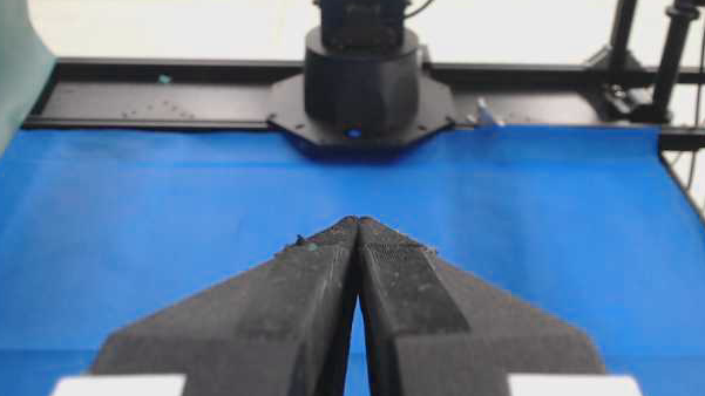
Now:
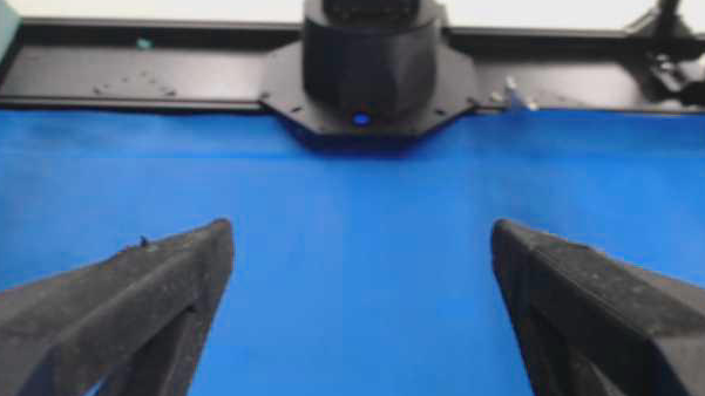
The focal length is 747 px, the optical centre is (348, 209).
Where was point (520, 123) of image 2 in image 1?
[491, 137]
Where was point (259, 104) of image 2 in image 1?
[268, 123]
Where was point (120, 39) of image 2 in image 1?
[143, 76]
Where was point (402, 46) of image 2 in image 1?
[389, 71]
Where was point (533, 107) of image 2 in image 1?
[501, 123]
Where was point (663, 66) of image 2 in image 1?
[616, 94]
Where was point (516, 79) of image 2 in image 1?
[488, 101]
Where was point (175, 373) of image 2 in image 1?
on the gripper
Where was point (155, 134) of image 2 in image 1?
[178, 148]
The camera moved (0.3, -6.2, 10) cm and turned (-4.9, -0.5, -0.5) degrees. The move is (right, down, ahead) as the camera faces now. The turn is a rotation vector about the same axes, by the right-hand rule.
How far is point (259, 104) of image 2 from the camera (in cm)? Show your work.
Same point in image 1: (268, 123)
Lens distortion: small
Corrected for the turn = (268, 123) rotated by (4.9, 0.5, 0.5) degrees = (275, 57)
Disparity in y = 57 − 104 = -47 px
Pixels from centre = 57 − 209 = -152 px
Depth = (focal length × move down − pixels from centre × move ahead) / disparity = (747 × (-6.2) − (-152) × 10) / (-47) = (-4631.4 − (-1520)) / (-47) = -3111.4 / (-47) = 66.2 cm
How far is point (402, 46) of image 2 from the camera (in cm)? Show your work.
Same point in image 1: (389, 71)
Lens distortion: small
Corrected for the turn = (389, 71) rotated by (4.9, 0.5, 0.5) degrees = (398, 4)
Disparity in y = 4 − 46 = -42 px
Pixels from centre = 4 − 209 = -205 px
Depth = (focal length × move down − pixels from centre × move ahead) / disparity = (747 × (-6.2) − (-205) × 10) / (-42) = (-4631.4 − (-2050)) / (-42) = -2581.4 / (-42) = 61.5 cm
